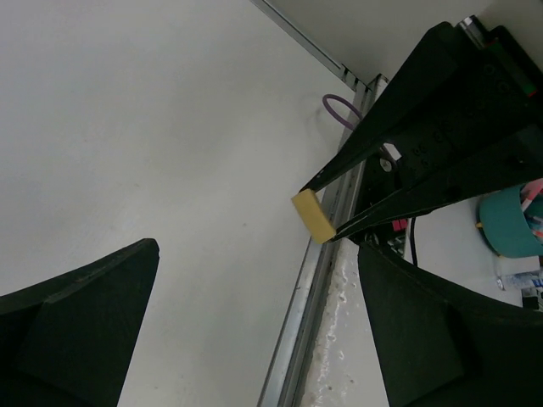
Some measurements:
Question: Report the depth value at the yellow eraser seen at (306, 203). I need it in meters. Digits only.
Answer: 0.20

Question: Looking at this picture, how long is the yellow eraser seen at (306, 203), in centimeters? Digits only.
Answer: 3

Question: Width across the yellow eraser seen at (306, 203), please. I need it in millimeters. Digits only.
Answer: 12

